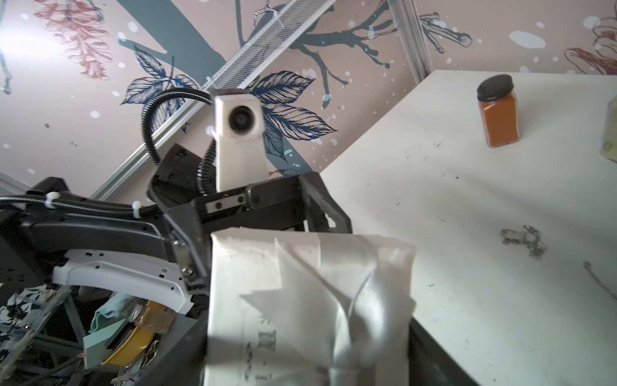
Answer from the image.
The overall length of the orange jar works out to 0.110 meters.
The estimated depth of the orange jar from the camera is 0.326 meters.
